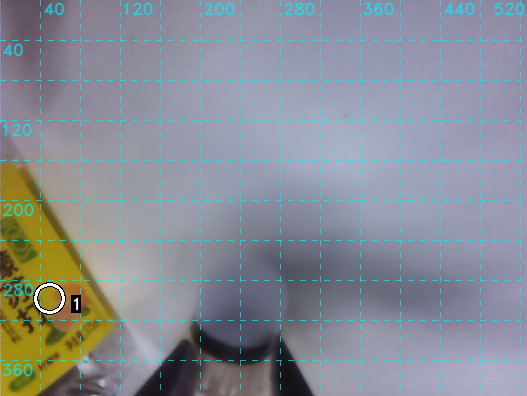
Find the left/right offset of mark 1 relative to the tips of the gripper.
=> 7.8 cm left
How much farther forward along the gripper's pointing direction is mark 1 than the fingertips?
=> approx. 4.5 cm
